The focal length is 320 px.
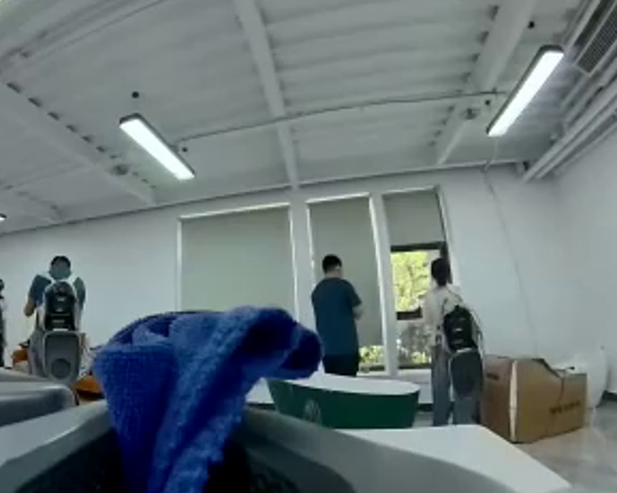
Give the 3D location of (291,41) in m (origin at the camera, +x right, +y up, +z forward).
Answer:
(-0.023, 1.405, 2.109)

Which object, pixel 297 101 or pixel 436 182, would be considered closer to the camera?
pixel 297 101

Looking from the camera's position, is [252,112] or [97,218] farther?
[97,218]

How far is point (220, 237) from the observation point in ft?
13.743

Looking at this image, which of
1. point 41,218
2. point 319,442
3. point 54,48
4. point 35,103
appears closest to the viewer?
point 319,442

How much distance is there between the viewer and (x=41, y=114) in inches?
76.72

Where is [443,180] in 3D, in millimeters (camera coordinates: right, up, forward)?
(1669, 780, 4184)

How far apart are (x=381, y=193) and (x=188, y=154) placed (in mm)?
2382

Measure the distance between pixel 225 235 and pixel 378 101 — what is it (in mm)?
2444

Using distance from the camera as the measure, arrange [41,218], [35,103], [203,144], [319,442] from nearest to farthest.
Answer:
[319,442] → [35,103] → [203,144] → [41,218]

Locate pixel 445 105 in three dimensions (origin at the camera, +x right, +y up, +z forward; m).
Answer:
(1.369, 1.294, 3.159)

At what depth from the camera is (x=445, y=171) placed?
4.195 meters

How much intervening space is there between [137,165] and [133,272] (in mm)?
1534

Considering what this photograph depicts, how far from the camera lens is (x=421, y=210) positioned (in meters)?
4.255

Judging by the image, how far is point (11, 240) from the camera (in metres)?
3.805

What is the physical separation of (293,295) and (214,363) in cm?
406.0

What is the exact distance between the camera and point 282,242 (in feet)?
13.791

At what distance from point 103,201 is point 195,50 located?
2.988 metres

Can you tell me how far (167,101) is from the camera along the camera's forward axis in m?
2.382

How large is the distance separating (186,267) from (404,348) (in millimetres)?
2897

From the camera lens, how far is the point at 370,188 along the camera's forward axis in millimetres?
4278

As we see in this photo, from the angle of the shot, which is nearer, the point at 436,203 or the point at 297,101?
the point at 297,101

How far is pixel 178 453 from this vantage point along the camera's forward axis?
6.7 centimetres
